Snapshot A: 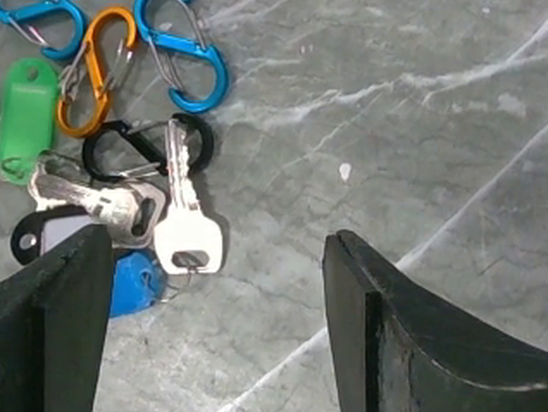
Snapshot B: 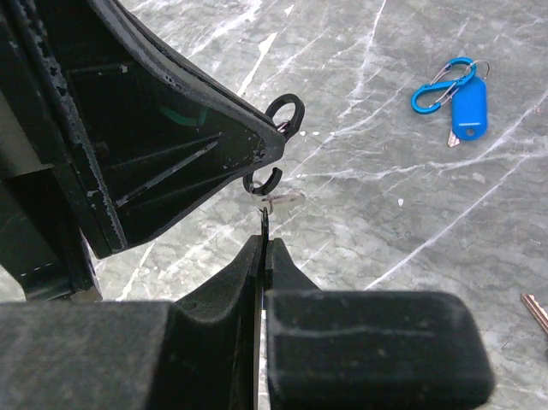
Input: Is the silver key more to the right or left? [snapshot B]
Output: Right.
